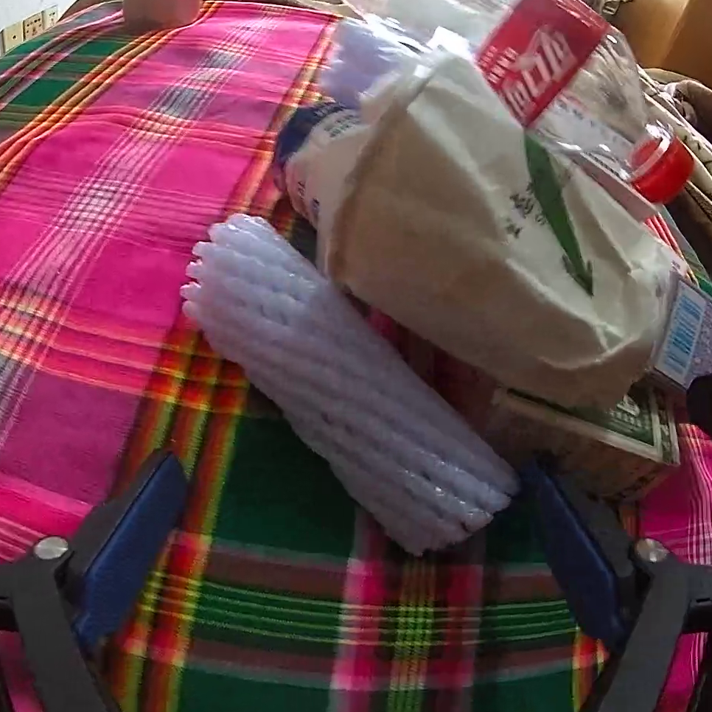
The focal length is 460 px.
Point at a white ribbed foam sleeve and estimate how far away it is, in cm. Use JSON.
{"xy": [411, 461], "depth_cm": 10.8}
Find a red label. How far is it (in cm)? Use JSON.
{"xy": [550, 32], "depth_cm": 11.4}
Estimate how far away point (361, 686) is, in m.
0.088
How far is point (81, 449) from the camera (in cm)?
10.9
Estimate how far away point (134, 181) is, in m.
0.178
